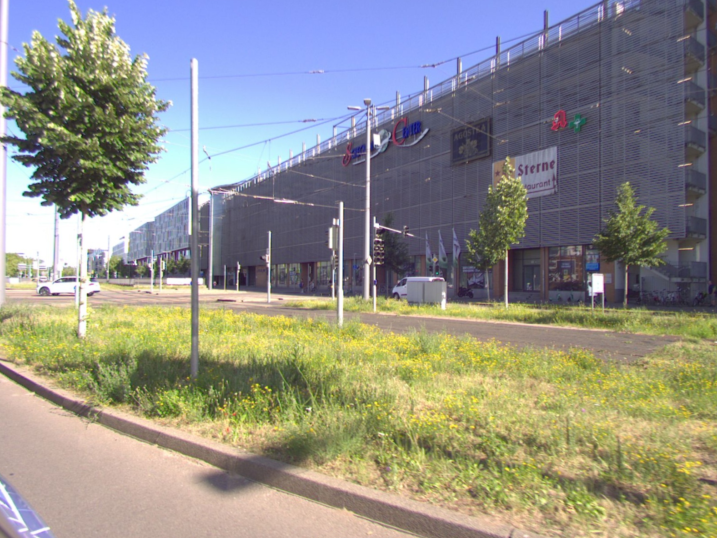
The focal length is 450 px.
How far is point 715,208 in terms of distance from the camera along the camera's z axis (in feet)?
112

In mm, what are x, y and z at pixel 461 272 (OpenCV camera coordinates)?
(10983, 336, 48263)

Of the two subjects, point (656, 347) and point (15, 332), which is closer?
point (15, 332)

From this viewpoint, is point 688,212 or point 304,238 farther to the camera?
point 304,238

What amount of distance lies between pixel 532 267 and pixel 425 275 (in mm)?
12969

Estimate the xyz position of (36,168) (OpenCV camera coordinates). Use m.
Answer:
(-6.44, -1.95, 9.12)

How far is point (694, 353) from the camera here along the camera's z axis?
9.92 meters

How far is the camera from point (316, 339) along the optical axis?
1171 centimetres

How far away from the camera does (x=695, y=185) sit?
31.7 metres

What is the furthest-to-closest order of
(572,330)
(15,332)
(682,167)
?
(682,167)
(572,330)
(15,332)

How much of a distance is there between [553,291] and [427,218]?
17.5 meters

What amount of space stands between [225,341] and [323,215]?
209ft

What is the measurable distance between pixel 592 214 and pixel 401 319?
24293 mm

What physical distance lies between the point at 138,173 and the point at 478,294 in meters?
40.9

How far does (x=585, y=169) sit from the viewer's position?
36891 millimetres

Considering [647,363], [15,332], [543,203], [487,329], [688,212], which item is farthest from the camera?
[543,203]

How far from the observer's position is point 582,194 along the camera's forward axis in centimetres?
3691

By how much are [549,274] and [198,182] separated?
39.4m

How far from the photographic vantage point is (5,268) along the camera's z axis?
15894mm

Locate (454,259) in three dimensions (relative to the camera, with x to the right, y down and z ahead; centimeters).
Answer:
(983, -96, 4620)

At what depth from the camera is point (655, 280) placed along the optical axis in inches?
1337

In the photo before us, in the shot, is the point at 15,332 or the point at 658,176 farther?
the point at 658,176

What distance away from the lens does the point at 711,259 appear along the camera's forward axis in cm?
3423
